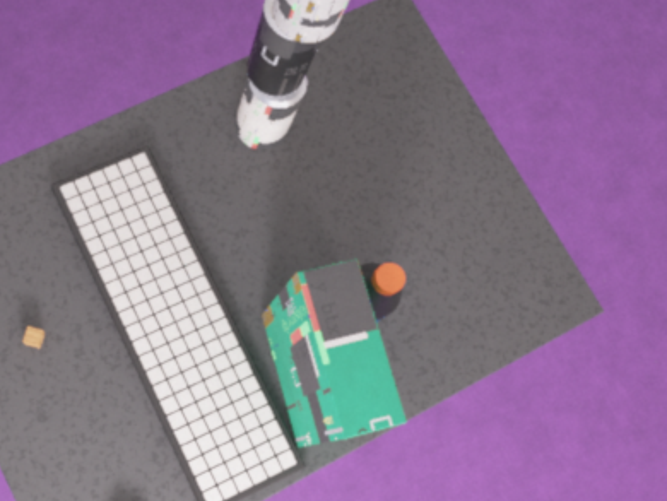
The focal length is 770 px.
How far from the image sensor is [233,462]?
33.70 inches

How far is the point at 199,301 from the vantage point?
35.40 inches

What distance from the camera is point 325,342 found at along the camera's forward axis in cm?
73.6

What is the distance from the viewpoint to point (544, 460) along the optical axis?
176.8 centimetres

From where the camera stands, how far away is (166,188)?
932 millimetres

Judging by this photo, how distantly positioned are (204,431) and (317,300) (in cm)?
23.3

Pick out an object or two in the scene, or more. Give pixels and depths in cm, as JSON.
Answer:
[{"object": "keyboard", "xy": [177, 330], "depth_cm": 88.2}, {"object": "box", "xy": [330, 356], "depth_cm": 73.4}]

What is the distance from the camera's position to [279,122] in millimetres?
923

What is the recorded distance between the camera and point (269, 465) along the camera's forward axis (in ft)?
2.840

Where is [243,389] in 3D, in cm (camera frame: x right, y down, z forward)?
(-10.4, 16.2, 88.6)

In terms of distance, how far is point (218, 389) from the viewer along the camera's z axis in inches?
34.47

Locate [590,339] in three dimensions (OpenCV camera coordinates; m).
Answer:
(0.576, 0.209, 1.881)
